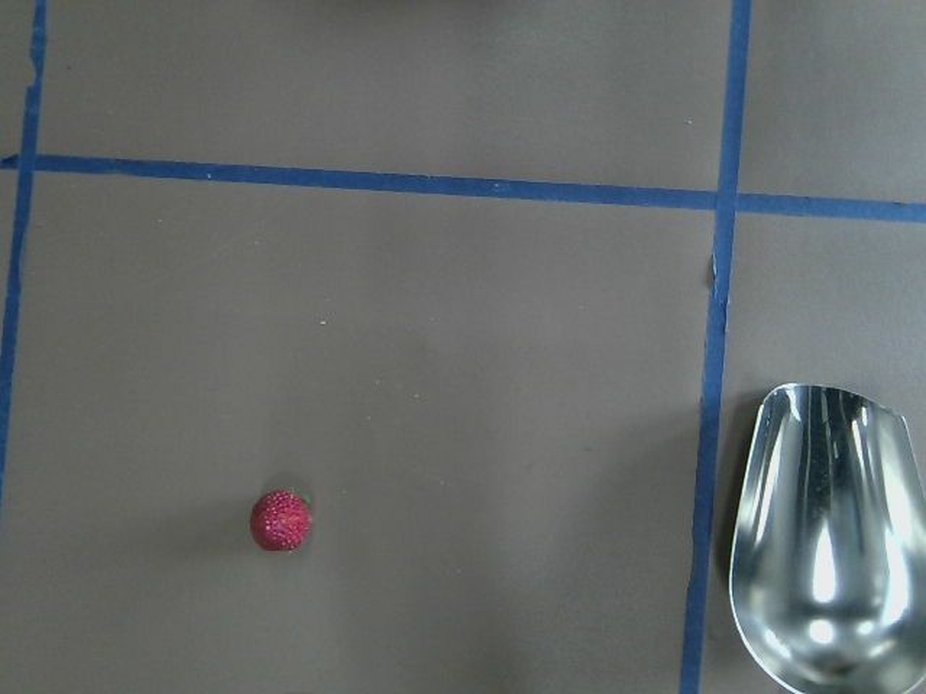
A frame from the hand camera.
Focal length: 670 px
Distance from the metal scoop @ (828, 567) to the strawberry @ (281, 516)?
27.9 cm

Any idea how wide the strawberry is?
3.1 cm

At what distance from the camera does the strawberry appear?
34.8 cm

